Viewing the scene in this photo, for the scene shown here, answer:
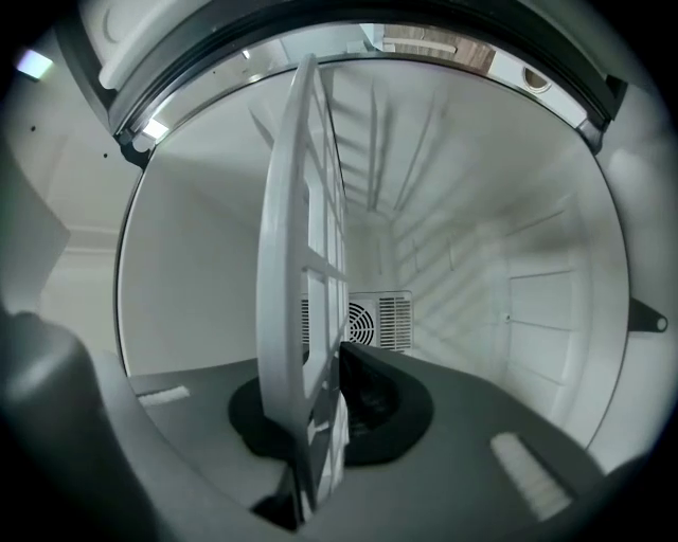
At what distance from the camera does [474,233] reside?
22.1 cm

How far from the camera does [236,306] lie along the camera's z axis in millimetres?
204

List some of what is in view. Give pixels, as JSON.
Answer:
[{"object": "shelf", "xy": [302, 265]}]

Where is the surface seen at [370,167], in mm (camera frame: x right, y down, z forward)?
(34, -100, 143)

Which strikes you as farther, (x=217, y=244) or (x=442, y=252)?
(x=442, y=252)

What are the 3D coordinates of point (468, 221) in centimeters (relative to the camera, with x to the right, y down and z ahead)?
(22.7, -7.8, 22.3)

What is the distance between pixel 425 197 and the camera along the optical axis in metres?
0.187

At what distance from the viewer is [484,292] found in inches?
8.32

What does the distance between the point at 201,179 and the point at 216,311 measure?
0.502 ft

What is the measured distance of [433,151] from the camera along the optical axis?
0.116 meters

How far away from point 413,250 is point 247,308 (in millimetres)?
276

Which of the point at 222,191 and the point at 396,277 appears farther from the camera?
the point at 396,277

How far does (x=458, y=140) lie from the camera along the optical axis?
3.83 inches

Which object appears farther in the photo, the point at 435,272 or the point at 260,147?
the point at 435,272

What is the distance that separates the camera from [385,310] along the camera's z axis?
23.7 cm

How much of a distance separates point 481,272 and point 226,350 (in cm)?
40.3

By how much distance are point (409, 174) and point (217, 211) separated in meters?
0.230

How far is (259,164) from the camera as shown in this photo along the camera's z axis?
0.128m
